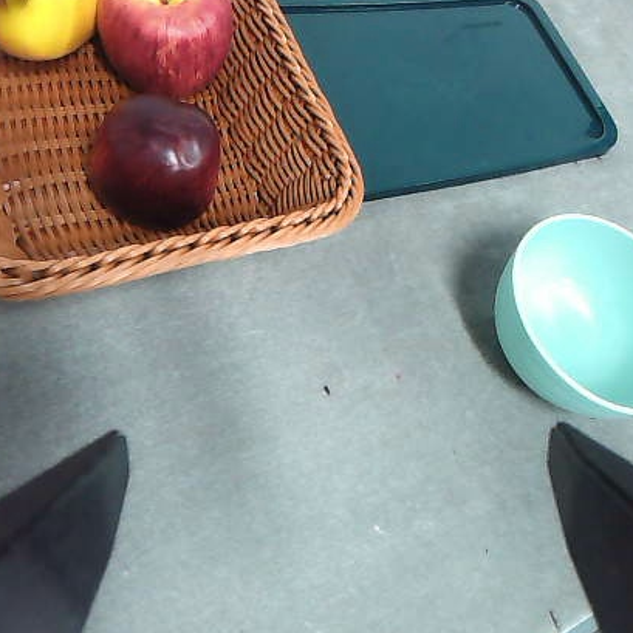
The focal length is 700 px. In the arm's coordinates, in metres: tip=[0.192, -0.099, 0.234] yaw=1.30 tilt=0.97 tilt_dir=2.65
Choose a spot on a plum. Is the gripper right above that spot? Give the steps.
Plum: at (155, 158)
Spot straight below the gripper: (191, 618)
Error right in the image ≈ -0.045 m
Error up in the image ≈ 0.180 m
Image right, in the arm's axes = (cos(yaw), sin(yaw)) = (cos(1.30), sin(1.30)) = (0.267, 0.964)
Image up, in the arm's axes = (-sin(yaw), cos(yaw)) = (-0.964, 0.267)
Move = error right × image right + error up × image up = -0.045 × (0.267, 0.964) + 0.180 × (-0.964, 0.267) = (-0.186, 0.005) m
Goal = tip + move = (0.192, -0.099) + (-0.186, 0.005) = (0.006, -0.094) m
Distance to move = √((-0.186)² + 0.005²) = 0.186 m
Lined up (within 0.02 m)? 0.186 ≥ 0.02, so no
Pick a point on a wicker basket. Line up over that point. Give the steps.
Wicker basket: at (299, 152)
Spot straight below the gripper: (191, 618)
Error right in the image ≈ 0.027 m
Error up in the image ≈ 0.220 m
Image right, in the arm's axes = (cos(yaw), sin(yaw)) = (cos(1.30), sin(1.30)) = (0.267, 0.964)
Image up, in the arm's axes = (-sin(yaw), cos(yaw)) = (-0.964, 0.267)
Move = error right × image right + error up × image up = 0.027 × (0.267, 0.964) + 0.220 × (-0.964, 0.267) = (-0.205, 0.085) m
Goal = tip + move = (0.192, -0.099) + (-0.205, 0.085) = (-0.013, -0.014) m
Distance to move = √((-0.205)² + 0.085²) = 0.222 m
Lined up to begin with (within 0.02 m)? 0.222 ≥ 0.02, so no
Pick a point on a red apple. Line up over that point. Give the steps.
Red apple: at (164, 17)
Spot straight below the gripper: (191, 618)
Error right in the image ≈ -0.052 m
Error up in the image ≈ 0.258 m
Image right, in the arm's axes = (cos(yaw), sin(yaw)) = (cos(1.30), sin(1.30)) = (0.267, 0.964)
Image up, in the arm's axes = (-sin(yaw), cos(yaw)) = (-0.964, 0.267)
Move = error right × image right + error up × image up = -0.052 × (0.267, 0.964) + 0.258 × (-0.964, 0.267) = (-0.263, 0.019) m
Goal = tip + move = (0.192, -0.099) + (-0.263, 0.019) = (-0.071, -0.080) m
Distance to move = √((-0.263)² + 0.019²) = 0.264 m
Lined up to begin with (within 0.02 m)? 0.264 ≥ 0.02, so no
